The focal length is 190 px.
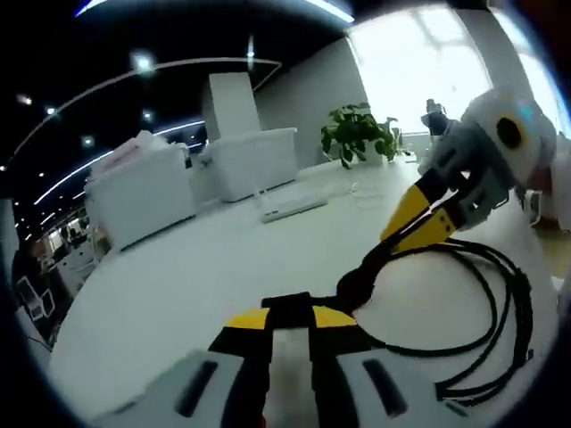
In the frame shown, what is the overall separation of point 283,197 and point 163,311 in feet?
1.481

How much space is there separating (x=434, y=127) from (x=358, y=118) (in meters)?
0.846

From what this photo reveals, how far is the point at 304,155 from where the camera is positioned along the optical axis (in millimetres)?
3437

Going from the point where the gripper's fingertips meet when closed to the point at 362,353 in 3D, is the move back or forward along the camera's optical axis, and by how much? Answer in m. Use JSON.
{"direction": "back", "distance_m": 0.072}

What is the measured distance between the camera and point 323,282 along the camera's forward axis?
174mm

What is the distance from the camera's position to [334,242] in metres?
0.243

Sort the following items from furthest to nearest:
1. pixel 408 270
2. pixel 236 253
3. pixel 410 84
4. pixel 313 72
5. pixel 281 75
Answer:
pixel 281 75 → pixel 313 72 → pixel 410 84 → pixel 236 253 → pixel 408 270

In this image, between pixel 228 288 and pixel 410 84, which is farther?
pixel 410 84

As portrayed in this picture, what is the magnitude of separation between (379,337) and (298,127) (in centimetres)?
365.9

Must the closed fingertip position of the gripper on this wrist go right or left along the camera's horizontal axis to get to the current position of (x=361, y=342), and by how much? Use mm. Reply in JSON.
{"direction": "right", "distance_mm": 31}

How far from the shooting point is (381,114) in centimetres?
205.1

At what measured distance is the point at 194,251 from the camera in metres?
0.325

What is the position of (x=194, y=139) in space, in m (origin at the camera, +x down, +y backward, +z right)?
(-2.269, -4.615, -2.850)

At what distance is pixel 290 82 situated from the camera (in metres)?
2.955

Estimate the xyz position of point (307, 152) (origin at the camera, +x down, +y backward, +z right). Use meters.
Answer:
(-1.199, -3.353, 0.289)

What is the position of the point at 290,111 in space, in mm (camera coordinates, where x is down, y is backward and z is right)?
(-2080, -3263, -27)

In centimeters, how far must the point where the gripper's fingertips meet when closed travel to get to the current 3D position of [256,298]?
6.5

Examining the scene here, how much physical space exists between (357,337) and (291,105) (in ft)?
12.572

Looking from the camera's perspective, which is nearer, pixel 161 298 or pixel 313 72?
pixel 161 298

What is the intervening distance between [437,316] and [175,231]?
641 millimetres

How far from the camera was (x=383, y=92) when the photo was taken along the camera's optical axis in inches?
73.80

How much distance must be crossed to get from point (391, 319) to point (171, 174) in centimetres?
69.4

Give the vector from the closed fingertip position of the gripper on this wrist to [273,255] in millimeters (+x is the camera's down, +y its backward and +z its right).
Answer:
(1, -124, -22)

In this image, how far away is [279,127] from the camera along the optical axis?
367.0 centimetres

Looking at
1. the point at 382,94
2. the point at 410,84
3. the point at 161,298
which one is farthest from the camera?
the point at 382,94

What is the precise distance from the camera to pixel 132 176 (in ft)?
1.467

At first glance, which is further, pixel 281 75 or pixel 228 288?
pixel 281 75
